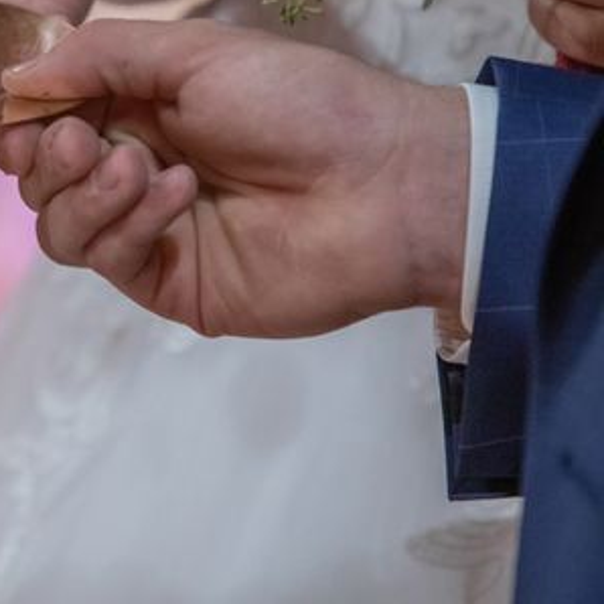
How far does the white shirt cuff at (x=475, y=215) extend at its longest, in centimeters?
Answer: 8.1
